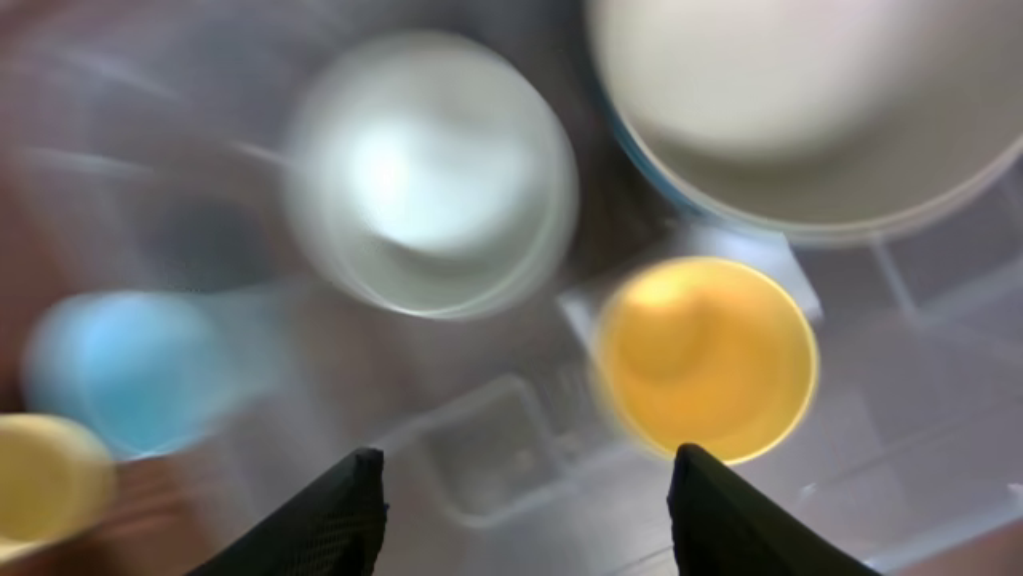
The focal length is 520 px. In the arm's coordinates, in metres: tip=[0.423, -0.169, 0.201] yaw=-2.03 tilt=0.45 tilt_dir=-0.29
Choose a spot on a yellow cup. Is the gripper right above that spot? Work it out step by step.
Yellow cup: at (55, 461)
Where the gripper would land: (540, 345)
Gap right in the picture ≈ -0.237 m
Gap up in the picture ≈ -0.056 m
Picture right, in the arm's axes = (cos(yaw), sin(yaw)) = (cos(-2.03), sin(-2.03)) = (-0.443, -0.896)
Picture up, in the arm's axes = (-sin(yaw), cos(yaw)) = (0.896, -0.443)
Move = gap right × picture right + gap up × picture up = -0.237 × (-0.443, -0.896) + (-0.056) × (0.896, -0.443) = (0.055, 0.237) m
New position = tip + move = (0.423, -0.169) + (0.055, 0.237) = (0.478, 0.068) m
Distance to move = √(0.055² + 0.237²) = 0.243 m
Lined up (within 0.02 m)? 0.243 ≥ 0.02, so no
